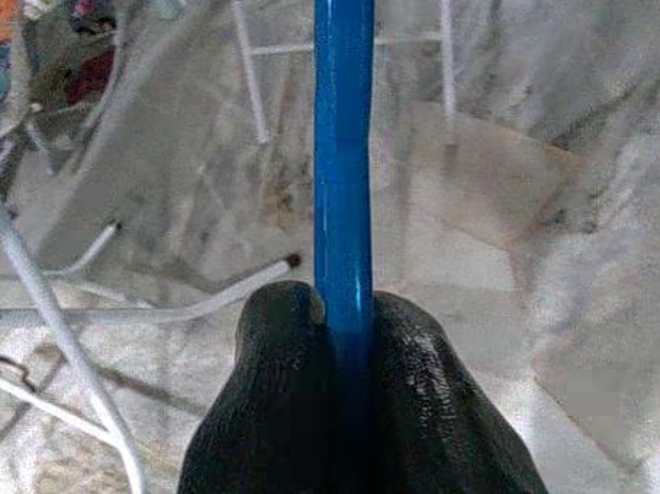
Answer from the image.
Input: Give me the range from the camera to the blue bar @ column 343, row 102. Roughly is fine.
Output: Its depth is about 8cm.
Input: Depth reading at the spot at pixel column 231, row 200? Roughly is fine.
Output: That's 119cm.
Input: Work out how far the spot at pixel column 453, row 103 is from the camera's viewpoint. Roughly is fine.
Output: It's about 104cm away.
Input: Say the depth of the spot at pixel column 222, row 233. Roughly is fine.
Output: Close to 115cm.
